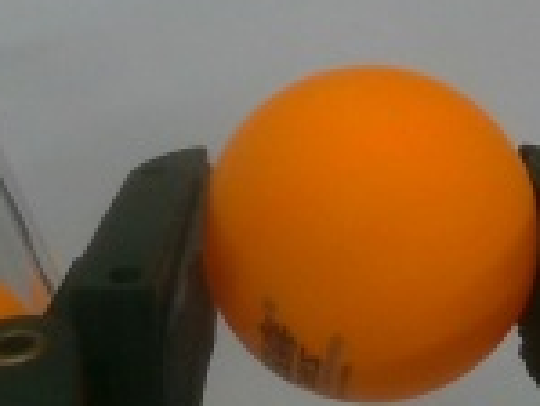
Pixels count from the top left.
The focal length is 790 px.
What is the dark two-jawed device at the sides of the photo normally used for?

Gripping and holding objects.

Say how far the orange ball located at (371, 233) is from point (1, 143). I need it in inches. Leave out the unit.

7.4

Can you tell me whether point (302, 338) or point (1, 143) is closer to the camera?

point (302, 338)

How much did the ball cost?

The photo doesn't show what the ball cost, so I can't tell.

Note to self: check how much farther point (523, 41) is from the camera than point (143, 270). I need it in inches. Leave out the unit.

8.1

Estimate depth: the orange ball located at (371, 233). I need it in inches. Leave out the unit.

2.7

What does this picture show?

A dark gripper is holding a round orange ball with smudged dark printing on it, against a plain grey background.

